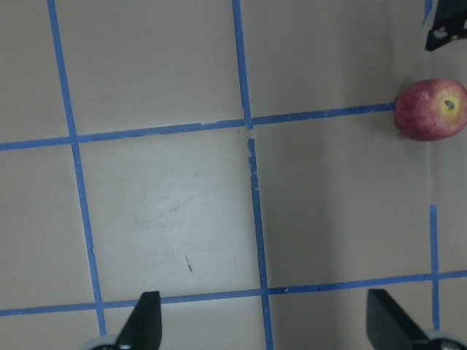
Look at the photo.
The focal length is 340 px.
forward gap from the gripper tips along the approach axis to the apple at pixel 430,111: 244 mm.
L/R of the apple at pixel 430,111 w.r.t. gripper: Right.
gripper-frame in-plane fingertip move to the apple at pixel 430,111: 211 mm to the right and 106 mm up.
